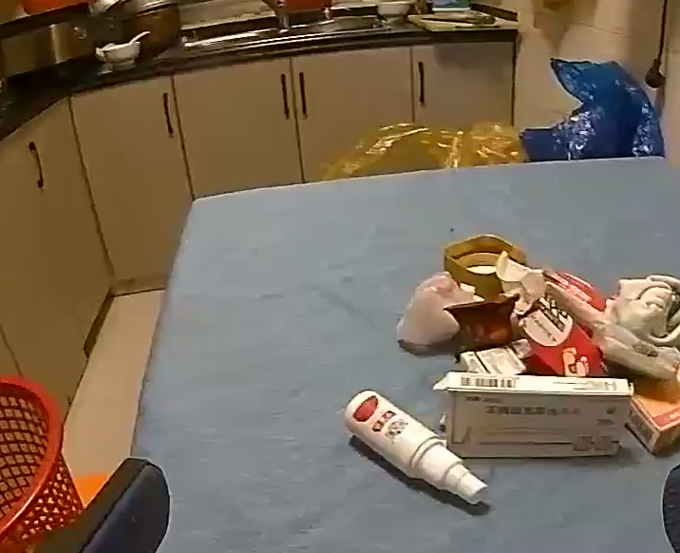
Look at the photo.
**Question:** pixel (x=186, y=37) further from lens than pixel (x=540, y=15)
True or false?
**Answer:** True.

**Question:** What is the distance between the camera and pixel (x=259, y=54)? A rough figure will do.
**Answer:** 5 feet.

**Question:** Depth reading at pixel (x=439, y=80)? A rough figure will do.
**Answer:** 6 feet.

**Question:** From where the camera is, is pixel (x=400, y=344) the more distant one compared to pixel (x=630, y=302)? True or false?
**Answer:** True.

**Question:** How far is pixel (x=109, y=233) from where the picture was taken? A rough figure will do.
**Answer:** 6 feet.

